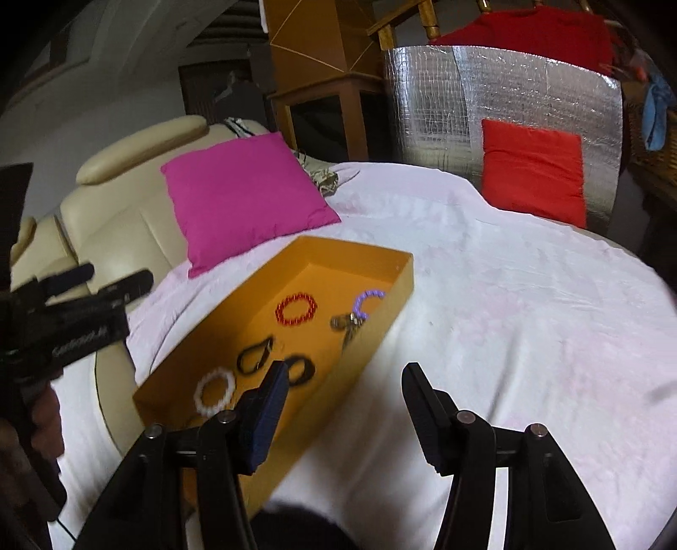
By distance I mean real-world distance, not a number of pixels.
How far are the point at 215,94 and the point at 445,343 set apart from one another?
4928 mm

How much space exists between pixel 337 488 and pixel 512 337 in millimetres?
258

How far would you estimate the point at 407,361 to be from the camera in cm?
27.8

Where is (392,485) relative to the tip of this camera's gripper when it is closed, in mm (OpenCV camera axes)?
(42, 125, 51)

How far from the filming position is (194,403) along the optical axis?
0.274 metres

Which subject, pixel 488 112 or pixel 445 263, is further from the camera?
pixel 488 112

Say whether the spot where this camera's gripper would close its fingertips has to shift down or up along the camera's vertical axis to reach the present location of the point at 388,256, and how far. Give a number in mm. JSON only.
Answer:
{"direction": "up", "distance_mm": 94}

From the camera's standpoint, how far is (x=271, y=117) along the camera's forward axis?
11.801 feet

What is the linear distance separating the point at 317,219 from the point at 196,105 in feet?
14.508

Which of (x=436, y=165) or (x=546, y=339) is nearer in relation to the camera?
(x=546, y=339)

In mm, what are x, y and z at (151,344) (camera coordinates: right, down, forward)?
(-369, 88, 400)

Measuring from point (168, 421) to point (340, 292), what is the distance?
306 mm

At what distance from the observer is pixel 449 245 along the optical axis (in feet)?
1.490

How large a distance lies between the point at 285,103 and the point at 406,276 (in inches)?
42.23

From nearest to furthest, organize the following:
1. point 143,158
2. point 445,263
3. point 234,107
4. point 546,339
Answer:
point 546,339 < point 445,263 < point 143,158 < point 234,107

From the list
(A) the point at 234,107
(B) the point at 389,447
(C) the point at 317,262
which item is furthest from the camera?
(A) the point at 234,107

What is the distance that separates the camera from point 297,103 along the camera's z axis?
87.6 cm

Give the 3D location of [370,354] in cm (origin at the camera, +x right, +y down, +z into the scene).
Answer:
(3.2, 6.2, 28.5)

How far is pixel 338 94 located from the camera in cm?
77.5

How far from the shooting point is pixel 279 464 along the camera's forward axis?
19.0 cm

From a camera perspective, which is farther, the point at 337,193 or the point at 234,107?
the point at 234,107

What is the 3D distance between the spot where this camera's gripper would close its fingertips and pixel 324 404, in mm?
112

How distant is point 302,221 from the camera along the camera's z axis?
59.8 cm

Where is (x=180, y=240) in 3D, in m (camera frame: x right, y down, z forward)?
(-0.419, -0.152, 0.568)

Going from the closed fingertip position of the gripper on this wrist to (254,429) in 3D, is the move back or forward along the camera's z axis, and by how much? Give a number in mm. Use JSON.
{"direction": "back", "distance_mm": 57}

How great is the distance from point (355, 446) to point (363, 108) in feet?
3.546

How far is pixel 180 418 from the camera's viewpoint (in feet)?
0.853
